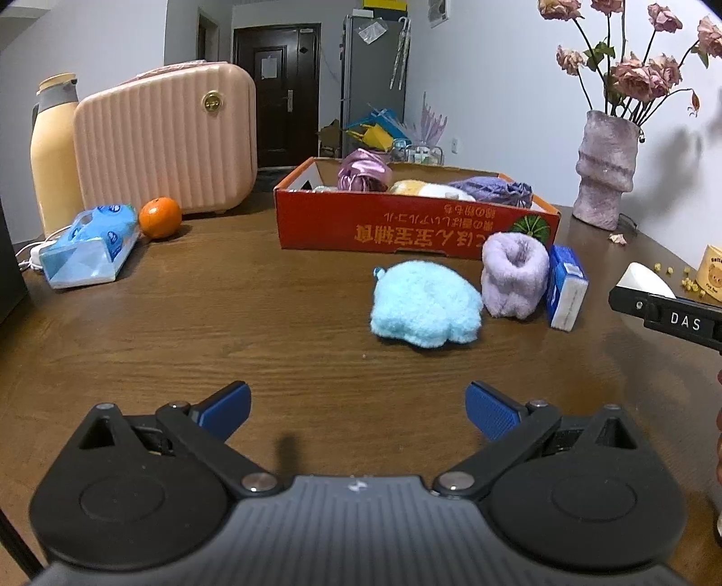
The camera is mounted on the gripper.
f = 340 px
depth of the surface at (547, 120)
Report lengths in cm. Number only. 94.2
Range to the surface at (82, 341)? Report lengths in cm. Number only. 22.0
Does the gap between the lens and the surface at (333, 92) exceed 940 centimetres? Nope.
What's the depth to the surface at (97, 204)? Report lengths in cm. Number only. 40.8
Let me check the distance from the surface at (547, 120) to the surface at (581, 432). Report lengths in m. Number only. 1.258
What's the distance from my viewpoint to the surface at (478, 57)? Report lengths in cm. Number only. 129.6
